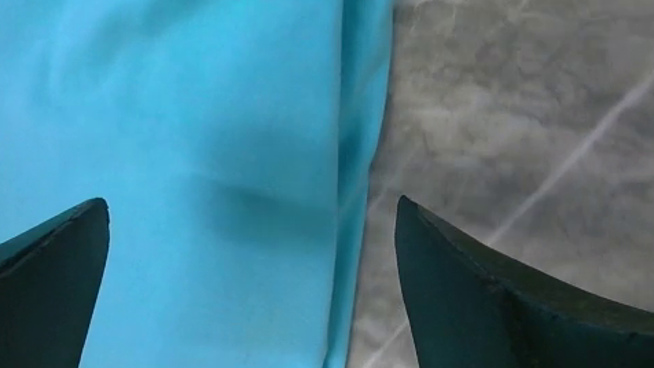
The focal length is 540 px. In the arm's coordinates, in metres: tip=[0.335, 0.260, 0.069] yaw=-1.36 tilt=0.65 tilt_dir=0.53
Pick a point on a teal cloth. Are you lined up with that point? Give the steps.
Teal cloth: pixel (139, 19)
Going straight down, the gripper lands at: (279, 173)
Gap right in the picture ≈ -0.050 m
Gap up in the picture ≈ 0.050 m
Picture right, in the arm's axes = (cos(yaw), sin(yaw)) = (cos(-1.36), sin(-1.36)) = (0.209, -0.978)
Picture up, in the arm's axes = (-sin(yaw), cos(yaw)) = (0.978, 0.209)
Move = gap right · picture right + gap up · picture up = -0.050 · (0.209, -0.978) + 0.050 · (0.978, 0.209) = (0.038, 0.059) m
Goal = tip + move = (0.335, 0.260) + (0.038, 0.059) = (0.373, 0.319) m
Distance to move = √(0.038² + 0.059²) = 0.070 m
Lined up (within 0.02 m)? 0.070 ≥ 0.02, so no
